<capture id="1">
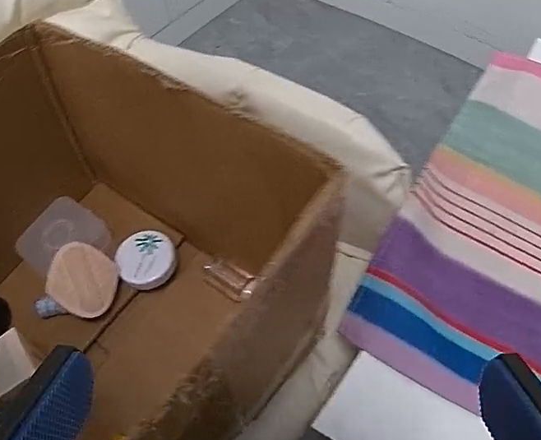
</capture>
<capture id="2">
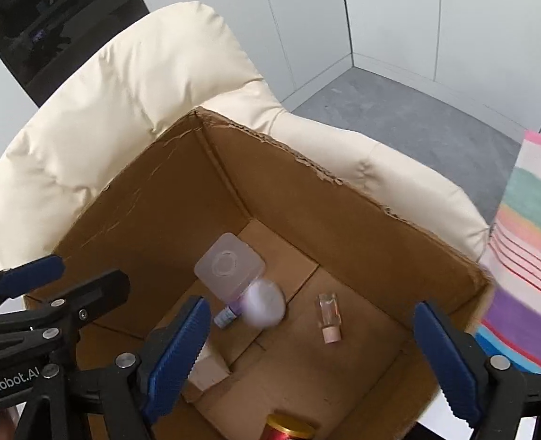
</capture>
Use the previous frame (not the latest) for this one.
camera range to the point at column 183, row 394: 205 mm
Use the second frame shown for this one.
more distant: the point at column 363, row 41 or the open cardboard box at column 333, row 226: the point at column 363, row 41
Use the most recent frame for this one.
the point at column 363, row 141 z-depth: 323 mm
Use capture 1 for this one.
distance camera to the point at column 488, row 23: 1068 mm
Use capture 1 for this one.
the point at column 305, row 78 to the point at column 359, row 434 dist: 1002 mm
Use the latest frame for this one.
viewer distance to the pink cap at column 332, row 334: 315 mm
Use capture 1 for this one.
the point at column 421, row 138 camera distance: 1079 mm
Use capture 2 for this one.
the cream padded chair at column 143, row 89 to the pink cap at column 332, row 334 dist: 415 mm
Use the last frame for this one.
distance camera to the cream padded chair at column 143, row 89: 366 mm
